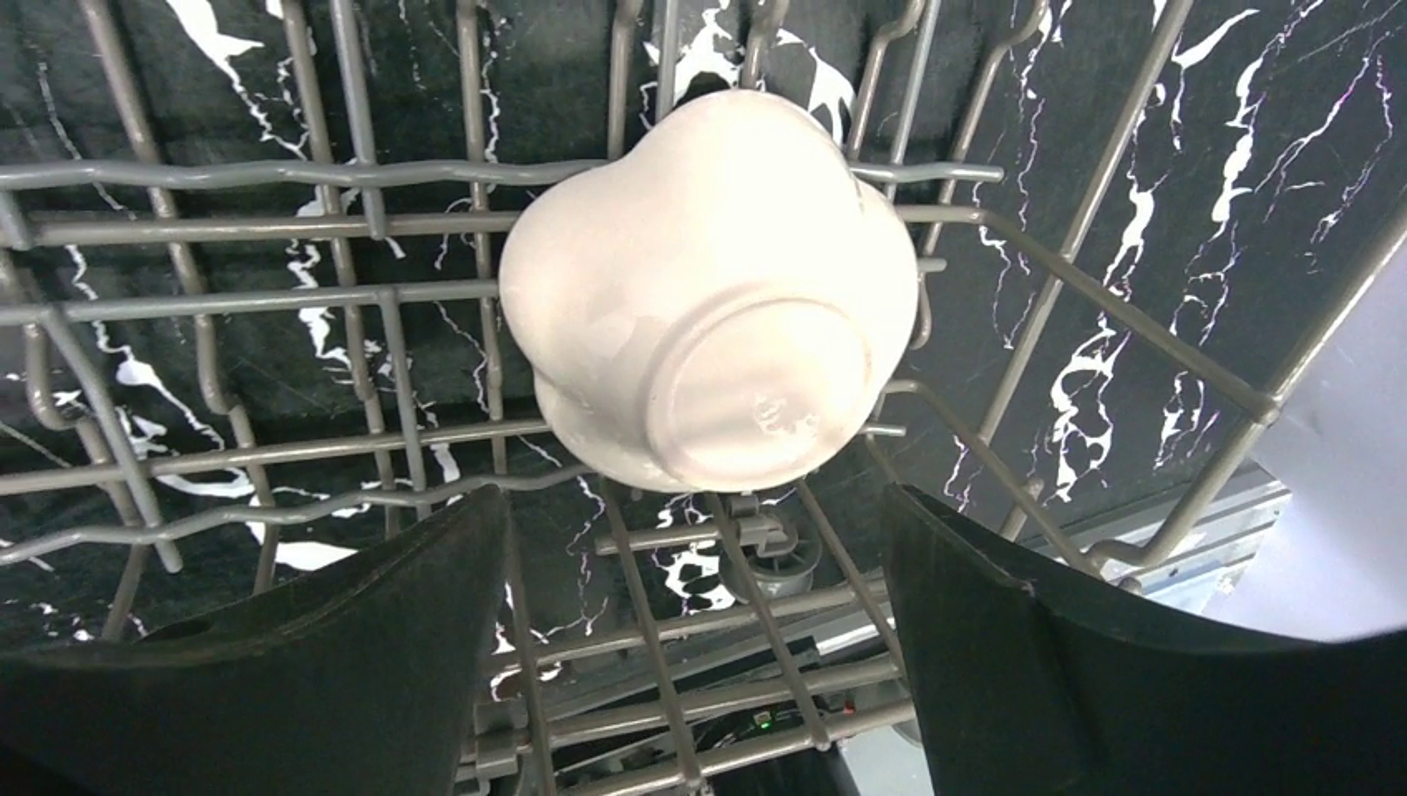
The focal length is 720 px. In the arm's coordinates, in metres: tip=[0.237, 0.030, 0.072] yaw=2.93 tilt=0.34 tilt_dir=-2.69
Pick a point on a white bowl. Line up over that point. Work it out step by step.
White bowl: pixel (710, 274)
Spot straight below the gripper: (635, 349)
Error right in the image ≈ 0.004 m
Error up in the image ≈ 0.048 m
Image right, in the arm's axes = (cos(yaw), sin(yaw)) = (cos(2.93), sin(2.93)) = (-0.978, 0.210)
Image up, in the arm's axes = (-sin(yaw), cos(yaw)) = (-0.210, -0.978)
Move = error right × image right + error up × image up = 0.004 × (-0.978, 0.210) + 0.048 × (-0.210, -0.978) = (-0.014, -0.046) m
Target = tip + move = (0.237, 0.030) + (-0.014, -0.046) = (0.223, -0.016) m
Distance to move = √((-0.014)² + (-0.046)²) = 0.048 m
Lined up already (within 0.02 m)? 0.048 ≥ 0.02, so no
